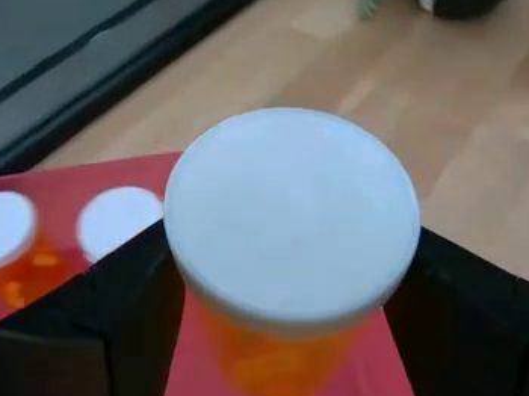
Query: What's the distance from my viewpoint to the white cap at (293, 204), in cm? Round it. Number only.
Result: 9
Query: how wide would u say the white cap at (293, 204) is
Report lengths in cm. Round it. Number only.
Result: 4
